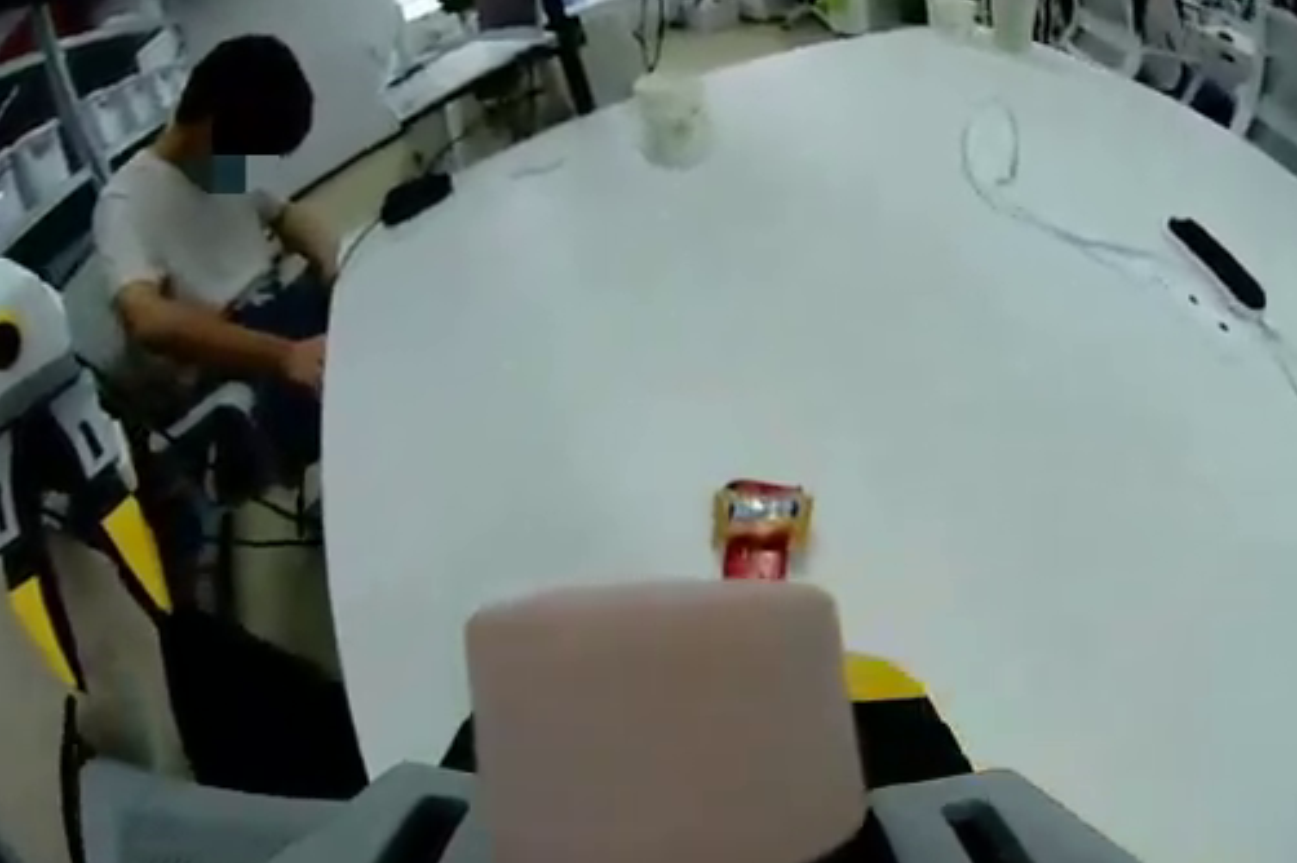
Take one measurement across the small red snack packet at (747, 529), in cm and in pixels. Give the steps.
Physical size ≈ 3.8 cm
Edge pixels: (716, 527), (803, 533)
Apparent size = √((803 - 716)² + (533 - 527)²) = 87 px
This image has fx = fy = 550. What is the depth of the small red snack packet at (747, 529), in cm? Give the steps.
Distance from the camera = focal length × physical size / apparent size = 550 × 3.8 / 87 = 24.0 cm
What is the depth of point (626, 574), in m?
0.244
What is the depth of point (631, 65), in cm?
201.0
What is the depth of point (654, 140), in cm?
50.2
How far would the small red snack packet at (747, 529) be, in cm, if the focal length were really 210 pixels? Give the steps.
Distance from the camera = focal length × physical size / apparent size = 210 × 3.8 / 87 = 9.2 cm
